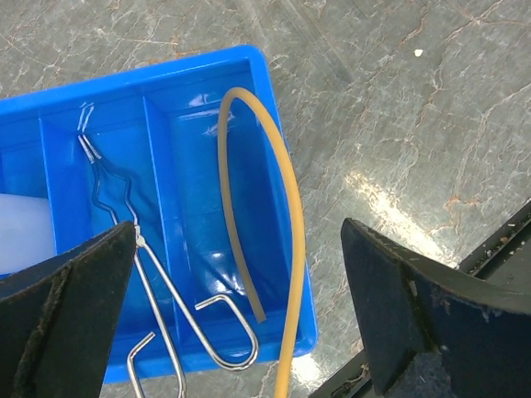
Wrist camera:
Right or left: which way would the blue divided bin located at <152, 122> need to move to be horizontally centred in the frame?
right
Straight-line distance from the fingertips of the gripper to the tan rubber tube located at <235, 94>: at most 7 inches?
Yes
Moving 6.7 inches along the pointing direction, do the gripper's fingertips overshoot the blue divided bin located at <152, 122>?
Yes
